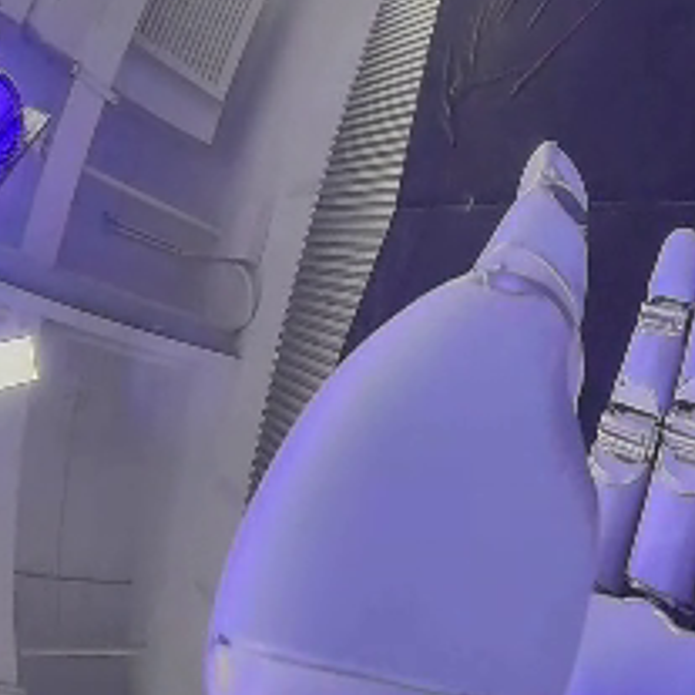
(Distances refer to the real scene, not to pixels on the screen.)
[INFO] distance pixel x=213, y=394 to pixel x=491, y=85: 1.57 metres.
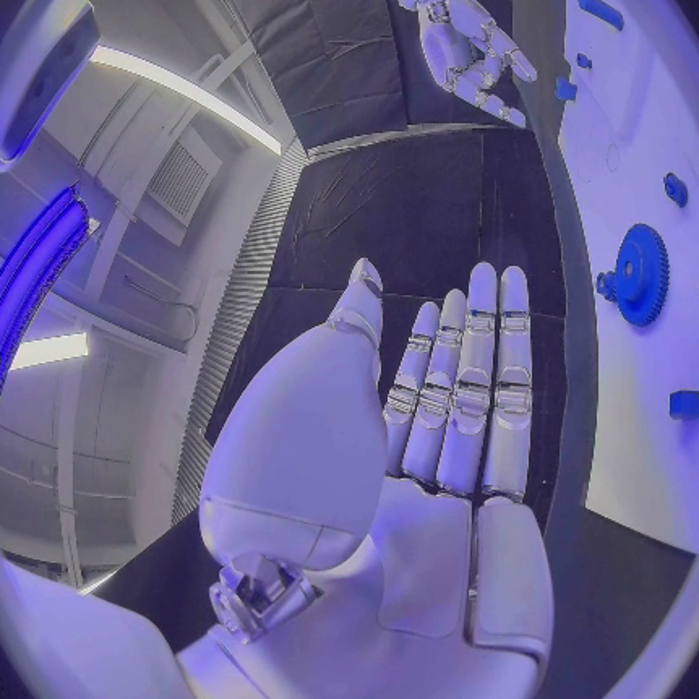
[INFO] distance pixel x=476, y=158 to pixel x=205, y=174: 2.34 metres.
